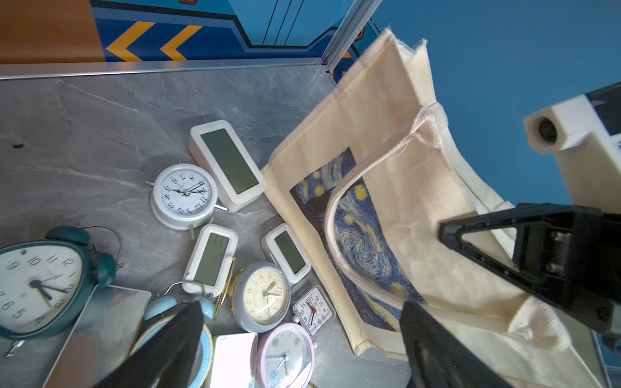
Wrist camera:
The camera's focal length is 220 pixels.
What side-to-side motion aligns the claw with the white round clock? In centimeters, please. left by 17.0
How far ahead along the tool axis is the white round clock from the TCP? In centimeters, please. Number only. 21.0
